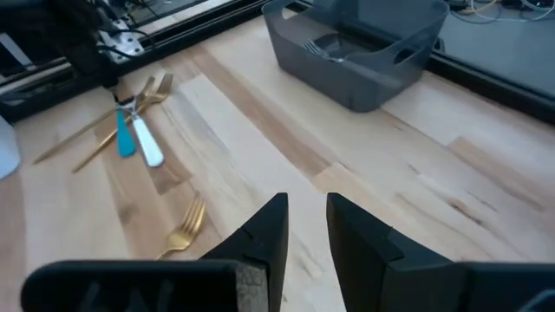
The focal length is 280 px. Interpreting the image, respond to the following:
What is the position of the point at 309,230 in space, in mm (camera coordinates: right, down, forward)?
(24, 64, 244)

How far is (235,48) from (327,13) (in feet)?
0.530

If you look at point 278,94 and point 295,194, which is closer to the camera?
point 295,194

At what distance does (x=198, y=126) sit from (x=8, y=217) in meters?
0.223

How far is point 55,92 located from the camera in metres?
0.433

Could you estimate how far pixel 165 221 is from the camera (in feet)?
0.889

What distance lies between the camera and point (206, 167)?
310 mm

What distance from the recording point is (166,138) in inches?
13.84

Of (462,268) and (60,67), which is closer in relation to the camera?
(462,268)

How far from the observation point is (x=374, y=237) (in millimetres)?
70

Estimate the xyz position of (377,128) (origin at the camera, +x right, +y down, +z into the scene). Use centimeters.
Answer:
(10.6, -3.0, 31.2)

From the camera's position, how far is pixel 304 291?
0.212 meters

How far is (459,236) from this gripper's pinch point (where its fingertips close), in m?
0.178

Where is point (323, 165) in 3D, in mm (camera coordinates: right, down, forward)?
(42, 9, 290)

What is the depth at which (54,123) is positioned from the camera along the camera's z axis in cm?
40.8

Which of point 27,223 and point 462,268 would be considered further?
point 27,223

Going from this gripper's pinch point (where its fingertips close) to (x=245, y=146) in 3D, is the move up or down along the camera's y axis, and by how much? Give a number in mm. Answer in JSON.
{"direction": "up", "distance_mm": 30}

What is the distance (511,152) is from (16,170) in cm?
55.9

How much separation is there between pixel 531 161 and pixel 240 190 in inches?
10.72

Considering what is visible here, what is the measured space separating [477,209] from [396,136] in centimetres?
10.2

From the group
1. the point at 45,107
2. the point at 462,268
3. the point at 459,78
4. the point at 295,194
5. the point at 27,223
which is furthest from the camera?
the point at 45,107

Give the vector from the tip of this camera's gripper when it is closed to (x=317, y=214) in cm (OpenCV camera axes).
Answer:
(2.2, 3.4, 14.4)

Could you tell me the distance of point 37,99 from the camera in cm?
42.5

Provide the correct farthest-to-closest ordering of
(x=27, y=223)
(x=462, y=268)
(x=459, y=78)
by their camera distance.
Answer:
(x=459, y=78) → (x=27, y=223) → (x=462, y=268)

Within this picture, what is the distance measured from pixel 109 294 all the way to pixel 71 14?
485 millimetres

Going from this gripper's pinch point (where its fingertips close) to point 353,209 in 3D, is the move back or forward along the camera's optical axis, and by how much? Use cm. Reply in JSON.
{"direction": "back", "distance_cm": 2.0}

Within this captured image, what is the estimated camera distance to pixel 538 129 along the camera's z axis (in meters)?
0.278
